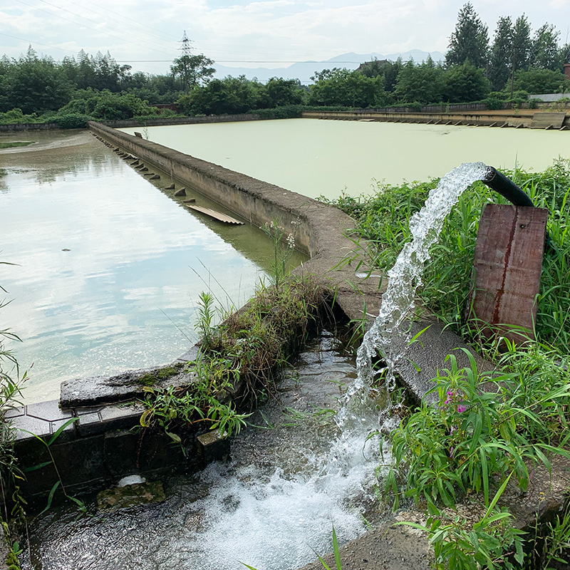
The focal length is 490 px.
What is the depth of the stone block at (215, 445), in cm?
185.3
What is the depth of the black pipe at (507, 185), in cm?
197.6
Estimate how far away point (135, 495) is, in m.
1.755
